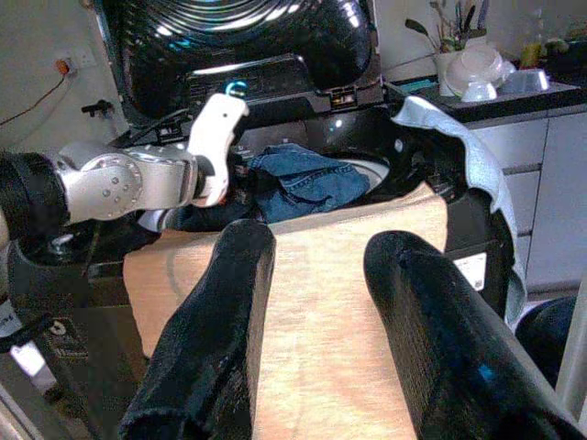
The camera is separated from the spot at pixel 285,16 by 61cm.
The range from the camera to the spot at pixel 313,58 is 64cm.
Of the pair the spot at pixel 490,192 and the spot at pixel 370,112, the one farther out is the spot at pixel 370,112.
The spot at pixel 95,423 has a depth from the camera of 49cm.
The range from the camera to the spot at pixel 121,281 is 39cm.
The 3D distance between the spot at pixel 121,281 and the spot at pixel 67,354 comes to 13cm.
